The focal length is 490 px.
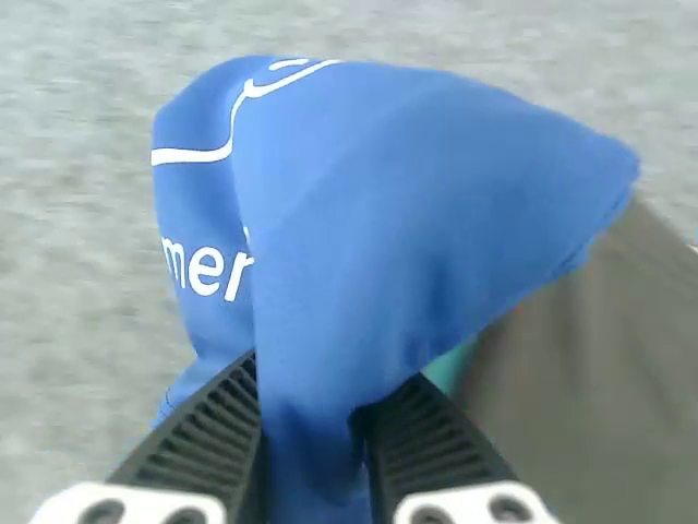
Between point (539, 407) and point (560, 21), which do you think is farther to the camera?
point (560, 21)

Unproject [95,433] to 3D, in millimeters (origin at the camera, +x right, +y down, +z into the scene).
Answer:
(-121, 78, 225)

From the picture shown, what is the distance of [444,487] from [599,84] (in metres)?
0.331

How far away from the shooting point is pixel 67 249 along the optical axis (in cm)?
24.3

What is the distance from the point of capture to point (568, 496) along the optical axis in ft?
0.800

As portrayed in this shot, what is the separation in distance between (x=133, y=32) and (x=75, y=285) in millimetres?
146

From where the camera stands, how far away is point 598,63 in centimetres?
33.7

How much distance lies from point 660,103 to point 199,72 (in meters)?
0.304

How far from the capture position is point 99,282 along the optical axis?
242 mm

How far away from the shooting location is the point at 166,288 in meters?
0.247

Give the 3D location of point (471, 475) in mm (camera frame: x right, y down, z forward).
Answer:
(19, 36, 83)

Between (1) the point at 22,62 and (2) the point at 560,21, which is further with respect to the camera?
(2) the point at 560,21

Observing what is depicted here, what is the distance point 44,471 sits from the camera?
217 mm

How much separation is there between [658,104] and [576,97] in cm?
6.3

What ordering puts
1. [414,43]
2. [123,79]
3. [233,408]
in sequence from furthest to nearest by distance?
[414,43]
[123,79]
[233,408]

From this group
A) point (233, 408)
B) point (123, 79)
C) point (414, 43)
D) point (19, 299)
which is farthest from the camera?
point (414, 43)

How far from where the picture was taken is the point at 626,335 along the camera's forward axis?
0.271 meters

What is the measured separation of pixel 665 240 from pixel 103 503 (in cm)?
32.4

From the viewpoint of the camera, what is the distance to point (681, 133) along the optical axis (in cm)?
33.7

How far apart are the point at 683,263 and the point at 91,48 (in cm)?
36.3

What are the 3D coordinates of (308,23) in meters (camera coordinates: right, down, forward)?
(-0.031, -0.145, 0.300)

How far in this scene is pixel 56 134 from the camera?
256mm

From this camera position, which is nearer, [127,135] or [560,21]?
[127,135]
